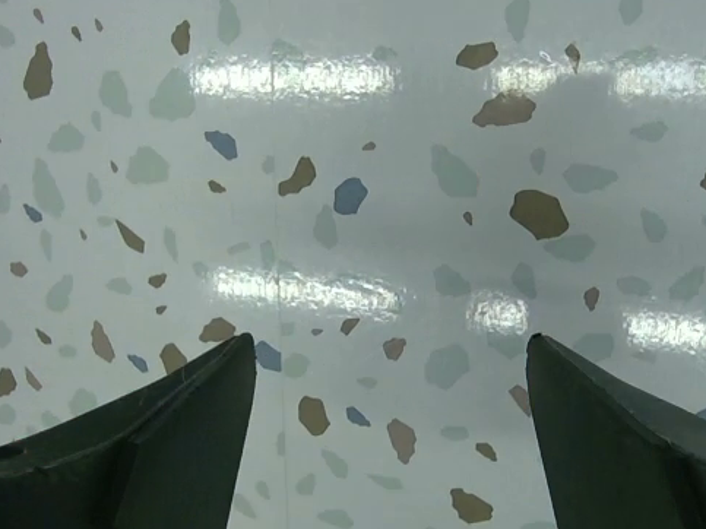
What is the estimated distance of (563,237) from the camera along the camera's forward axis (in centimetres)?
19.8

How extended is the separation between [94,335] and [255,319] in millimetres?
89

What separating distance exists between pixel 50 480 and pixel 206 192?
189 mm

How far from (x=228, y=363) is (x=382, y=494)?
5.98 inches

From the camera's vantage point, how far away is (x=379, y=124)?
0.212 metres

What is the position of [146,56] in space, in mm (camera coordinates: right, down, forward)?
(-82, -83, 237)

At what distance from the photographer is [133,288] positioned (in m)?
0.269

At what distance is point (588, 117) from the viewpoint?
0.612 ft

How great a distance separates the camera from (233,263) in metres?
0.248

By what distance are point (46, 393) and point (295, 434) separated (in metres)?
0.142

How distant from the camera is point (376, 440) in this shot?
0.245 metres

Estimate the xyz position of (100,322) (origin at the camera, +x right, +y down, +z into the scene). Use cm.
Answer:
(-12.0, 2.8, 28.1)

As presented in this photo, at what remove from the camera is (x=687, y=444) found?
0.244 feet

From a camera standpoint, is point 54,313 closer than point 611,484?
No

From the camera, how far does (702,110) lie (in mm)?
174

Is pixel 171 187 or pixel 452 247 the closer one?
pixel 452 247

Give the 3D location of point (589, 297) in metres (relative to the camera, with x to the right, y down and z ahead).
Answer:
(0.085, 0.012, 0.200)

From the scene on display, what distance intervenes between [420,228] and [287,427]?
4.38 inches

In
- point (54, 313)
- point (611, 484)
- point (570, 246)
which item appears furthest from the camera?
point (54, 313)

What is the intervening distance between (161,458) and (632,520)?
0.240 feet

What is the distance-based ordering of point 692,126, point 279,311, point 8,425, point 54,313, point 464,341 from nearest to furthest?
point 692,126 → point 464,341 → point 279,311 → point 54,313 → point 8,425

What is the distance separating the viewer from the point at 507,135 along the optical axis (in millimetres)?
197

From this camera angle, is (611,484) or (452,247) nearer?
(611,484)
